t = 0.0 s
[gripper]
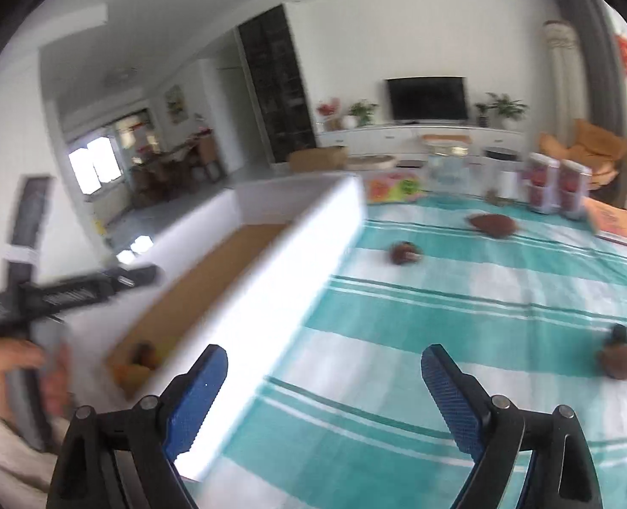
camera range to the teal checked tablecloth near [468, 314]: 248mm
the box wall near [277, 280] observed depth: 263mm
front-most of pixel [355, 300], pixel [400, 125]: Pixel [355, 300]
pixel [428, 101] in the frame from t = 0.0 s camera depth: 2244mm
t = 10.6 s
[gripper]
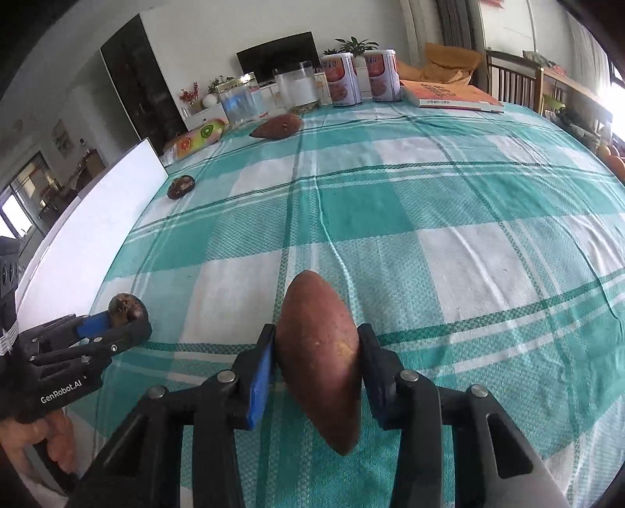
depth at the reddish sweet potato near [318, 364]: 90mm
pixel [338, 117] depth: 369mm
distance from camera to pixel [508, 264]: 128mm
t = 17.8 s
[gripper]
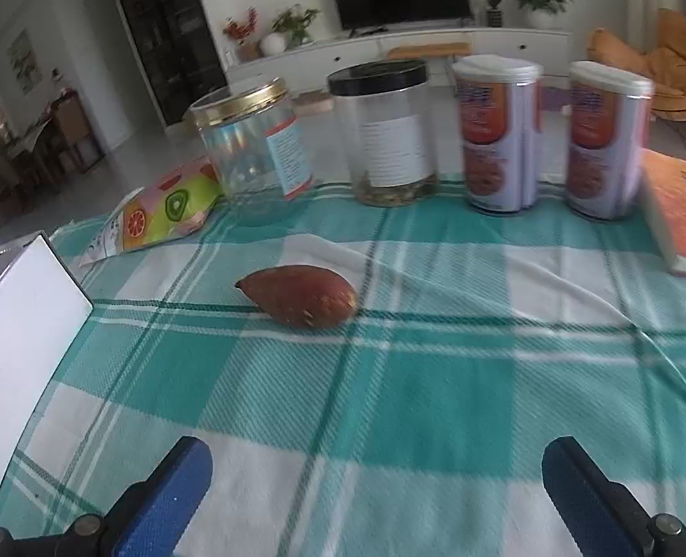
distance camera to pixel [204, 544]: 156mm
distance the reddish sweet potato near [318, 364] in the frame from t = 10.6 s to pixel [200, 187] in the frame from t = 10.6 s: 315mm
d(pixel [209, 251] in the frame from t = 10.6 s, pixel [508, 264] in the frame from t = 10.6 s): 242mm
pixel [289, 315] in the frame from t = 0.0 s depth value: 286mm
